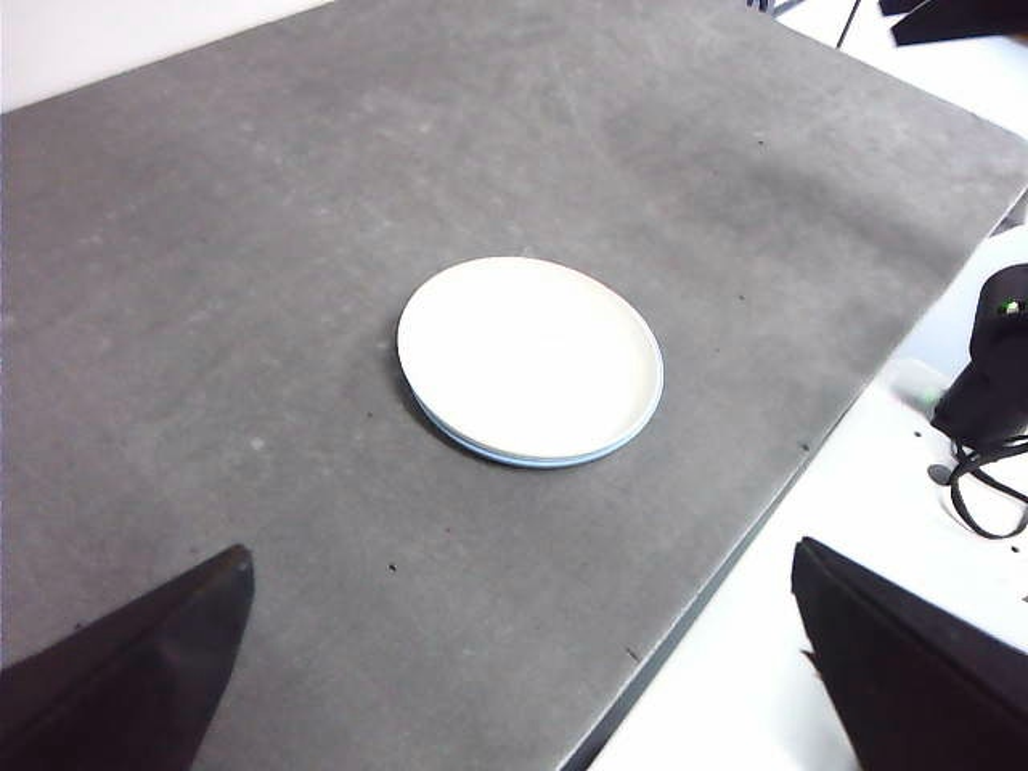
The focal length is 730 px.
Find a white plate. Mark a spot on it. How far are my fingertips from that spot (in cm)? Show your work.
Where the fingertips would meet: pixel (531, 561), depth ≈ 12.3 cm
White plate: pixel (526, 360), depth ≈ 58.0 cm
Forward = object depth - fingertip depth = 58.0 - 12.3 = 45.7 cm
Right of the fingertips ≈ -0.1 cm
Down from the fingertips ≈ -5.0 cm
Total distance = sqrt(forward^2 + right^2 + down^2) = sqrt(45.7^2 + (-0.1)^2 + (-5.0)^2) = 46.0 cm
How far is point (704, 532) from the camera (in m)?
0.51
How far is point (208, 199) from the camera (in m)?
0.68
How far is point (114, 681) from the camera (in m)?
0.09
